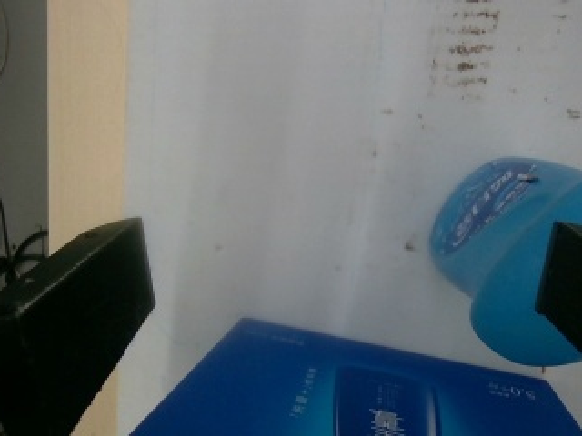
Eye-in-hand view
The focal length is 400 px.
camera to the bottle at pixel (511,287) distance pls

I'd estimate 0.144 m.

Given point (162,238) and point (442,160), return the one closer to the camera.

Point (442,160), by the look of it.

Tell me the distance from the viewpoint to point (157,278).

Looks like 0.355 m.

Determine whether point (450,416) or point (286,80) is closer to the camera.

Point (450,416) is the nearer one.

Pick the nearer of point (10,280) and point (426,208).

Should be point (426,208).

